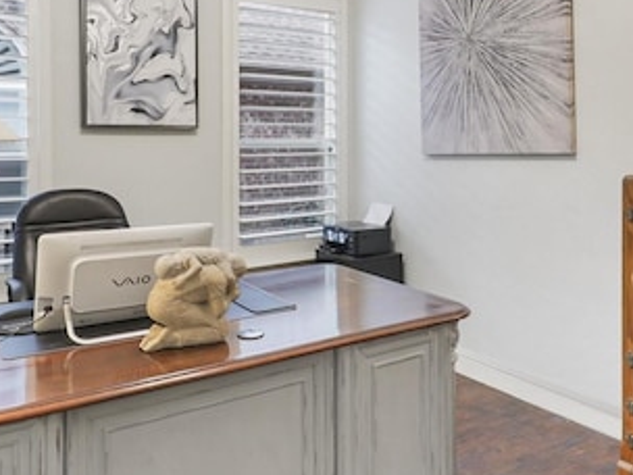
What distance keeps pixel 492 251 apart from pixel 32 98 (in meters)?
2.55

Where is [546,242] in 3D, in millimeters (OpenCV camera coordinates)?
(1161, 9, 3214)

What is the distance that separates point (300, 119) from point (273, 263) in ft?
3.13

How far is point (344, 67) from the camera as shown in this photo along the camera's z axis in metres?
4.26

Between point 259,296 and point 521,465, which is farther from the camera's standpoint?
point 521,465

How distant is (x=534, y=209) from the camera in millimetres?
3253

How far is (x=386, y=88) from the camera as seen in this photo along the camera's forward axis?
409cm

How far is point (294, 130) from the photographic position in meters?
4.15

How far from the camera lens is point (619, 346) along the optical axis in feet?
9.70

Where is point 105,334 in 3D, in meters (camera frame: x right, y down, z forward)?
(-0.60, 0.26, 1.90)

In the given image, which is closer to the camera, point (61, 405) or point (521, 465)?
point (61, 405)

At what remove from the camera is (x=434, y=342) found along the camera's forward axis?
2.10m

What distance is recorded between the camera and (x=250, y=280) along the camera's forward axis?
2.51 m

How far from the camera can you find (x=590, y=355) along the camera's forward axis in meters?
3.09

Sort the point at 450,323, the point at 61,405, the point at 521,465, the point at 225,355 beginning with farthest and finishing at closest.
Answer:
1. the point at 521,465
2. the point at 450,323
3. the point at 225,355
4. the point at 61,405

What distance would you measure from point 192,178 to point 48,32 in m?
1.11

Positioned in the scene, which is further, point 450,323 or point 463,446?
point 463,446

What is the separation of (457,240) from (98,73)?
2.21 meters

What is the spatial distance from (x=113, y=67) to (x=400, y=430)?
2394 millimetres

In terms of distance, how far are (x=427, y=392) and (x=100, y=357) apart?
3.28 ft

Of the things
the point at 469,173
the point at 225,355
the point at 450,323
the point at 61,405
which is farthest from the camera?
the point at 469,173

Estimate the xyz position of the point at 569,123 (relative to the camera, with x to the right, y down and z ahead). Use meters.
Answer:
(1.22, -0.56, 2.99)

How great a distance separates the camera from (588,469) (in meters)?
2.74
